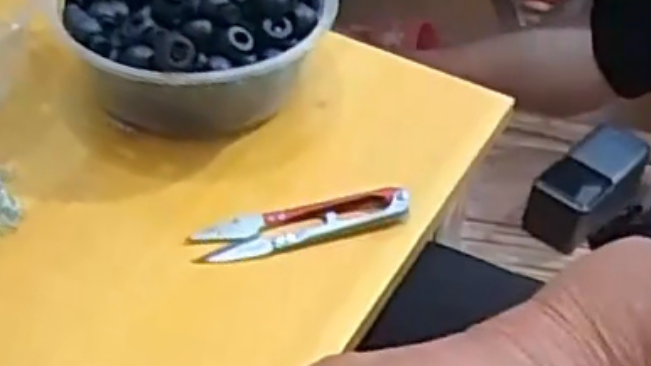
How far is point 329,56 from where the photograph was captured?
21.13 inches

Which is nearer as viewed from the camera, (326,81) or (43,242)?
(43,242)

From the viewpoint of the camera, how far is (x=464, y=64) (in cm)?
109.7

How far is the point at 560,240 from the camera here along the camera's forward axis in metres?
0.816

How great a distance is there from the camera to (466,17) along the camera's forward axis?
1662mm

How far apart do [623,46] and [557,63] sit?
0.237 feet

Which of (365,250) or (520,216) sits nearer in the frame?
(365,250)

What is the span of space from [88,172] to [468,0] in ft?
4.179

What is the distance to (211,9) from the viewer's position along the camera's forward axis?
47.5 cm

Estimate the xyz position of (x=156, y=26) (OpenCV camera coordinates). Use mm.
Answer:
(-79, -73, 460)

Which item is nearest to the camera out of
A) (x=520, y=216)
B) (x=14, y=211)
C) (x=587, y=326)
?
(x=587, y=326)

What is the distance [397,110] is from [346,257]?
108 mm

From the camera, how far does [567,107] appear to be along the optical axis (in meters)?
1.085

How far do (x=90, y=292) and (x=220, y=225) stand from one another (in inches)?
2.56

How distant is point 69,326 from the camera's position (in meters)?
0.414

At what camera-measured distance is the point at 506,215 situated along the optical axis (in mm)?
854

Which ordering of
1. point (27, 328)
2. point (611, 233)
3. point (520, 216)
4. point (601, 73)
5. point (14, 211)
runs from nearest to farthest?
point (611, 233) → point (27, 328) → point (14, 211) → point (520, 216) → point (601, 73)

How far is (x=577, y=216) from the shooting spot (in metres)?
0.808

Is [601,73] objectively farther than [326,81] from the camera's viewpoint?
Yes

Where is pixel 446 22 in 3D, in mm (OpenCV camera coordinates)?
(206, -274, 1661)

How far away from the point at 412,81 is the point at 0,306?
247 millimetres

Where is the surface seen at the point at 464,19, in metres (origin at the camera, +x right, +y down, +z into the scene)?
(0.239, -0.281, 1.663)

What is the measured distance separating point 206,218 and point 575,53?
2.324 ft
